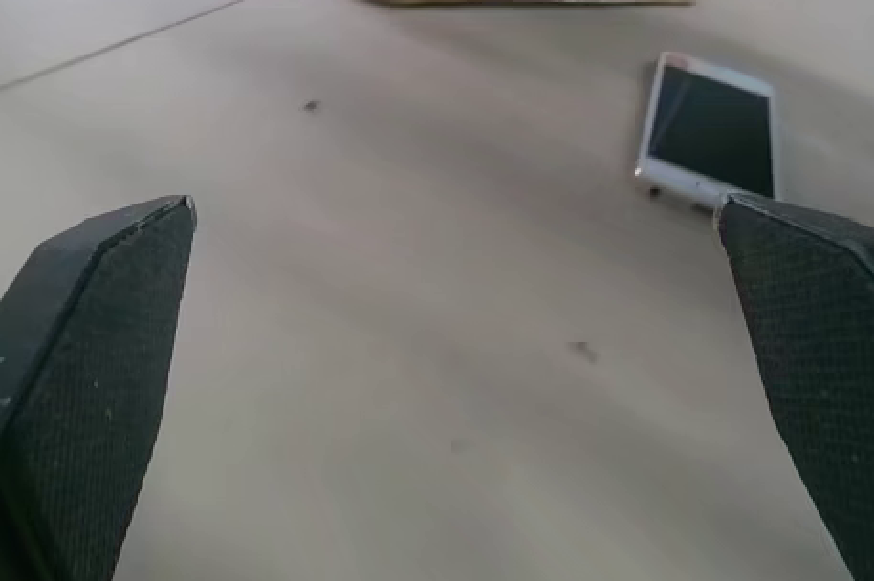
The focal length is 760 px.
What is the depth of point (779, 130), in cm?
30.7
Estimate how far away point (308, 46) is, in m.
0.303
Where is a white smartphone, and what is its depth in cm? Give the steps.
Location: (710, 121)
Endpoints: (645, 120), (778, 147)
Size in the image = √((778 - 645)² + (147 - 120)²) = 136 px
Real size ≈ 5.4 cm
Depth = focal length · real size / size in the image = 760 · 5.4 / 136 = 30.2 cm
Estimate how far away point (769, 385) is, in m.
0.087
